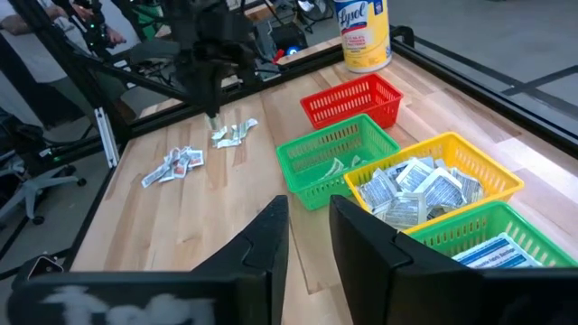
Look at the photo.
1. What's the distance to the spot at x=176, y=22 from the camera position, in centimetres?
approx. 37.3 centimetres
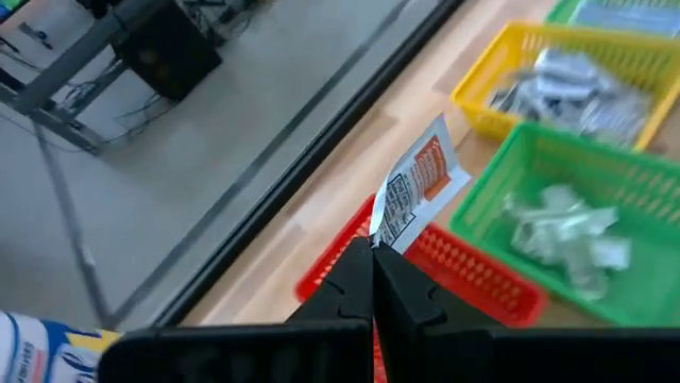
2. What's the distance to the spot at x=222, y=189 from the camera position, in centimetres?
approx. 172.1 centimetres
